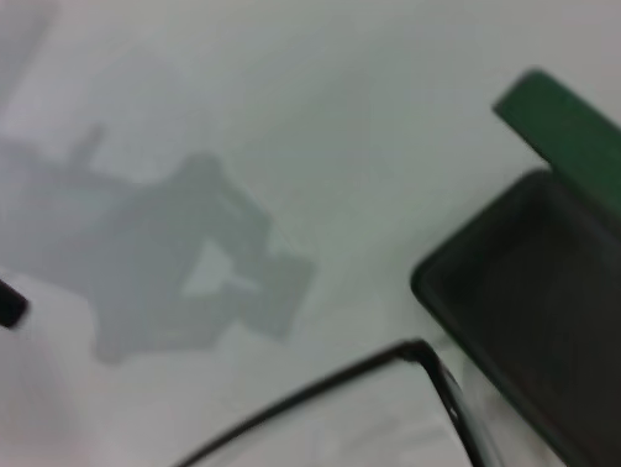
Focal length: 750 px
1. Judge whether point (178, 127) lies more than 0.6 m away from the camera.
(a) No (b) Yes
a
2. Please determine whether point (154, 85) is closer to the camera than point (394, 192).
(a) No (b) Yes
a
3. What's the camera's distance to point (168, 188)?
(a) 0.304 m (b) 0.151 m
a
